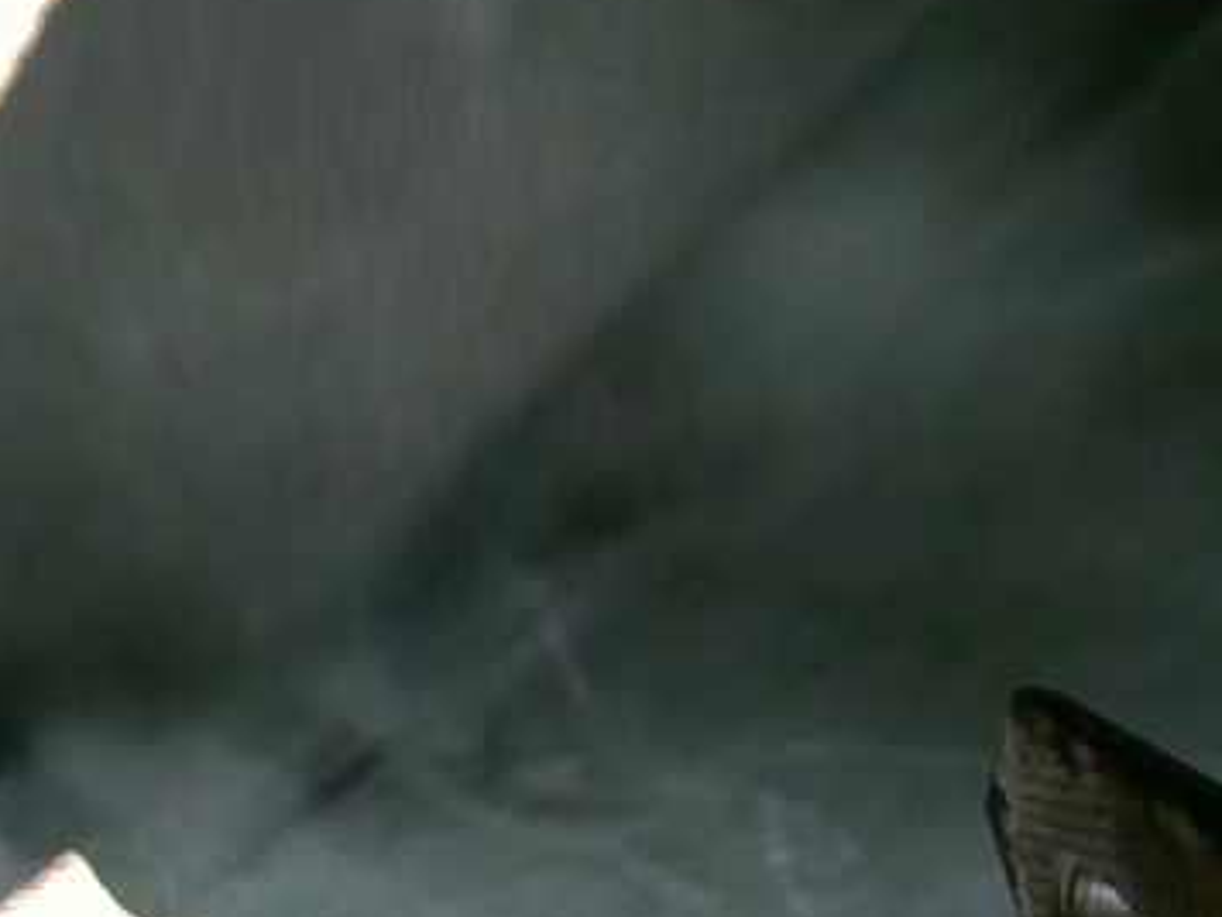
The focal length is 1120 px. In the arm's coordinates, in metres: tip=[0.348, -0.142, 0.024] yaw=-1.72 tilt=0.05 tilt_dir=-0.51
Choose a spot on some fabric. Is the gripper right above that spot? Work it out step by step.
Fabric: pixel (746, 279)
Where the gripper would land: (473, 524)
Gap right in the picture ≈ 0.029 m
Gap up in the picture ≈ 0.030 m
Picture right, in the arm's axes = (cos(yaw), sin(yaw)) = (cos(-1.72), sin(-1.72)) = (-0.149, -0.989)
Picture up, in the arm's axes = (-sin(yaw), cos(yaw)) = (0.989, -0.149)
Move = gap right * picture right + gap up * picture up = 0.029 * (-0.149, -0.989) + 0.030 * (0.989, -0.149) = (0.025, -0.033) m
New position = tip + move = (0.348, -0.142) + (0.025, -0.033) = (0.373, -0.175) m
Distance to move = sqrt(0.025^2 + (-0.033)^2) = 0.041 m
Lined up (within 0.02 m)? 0.041 >= 0.02, so no
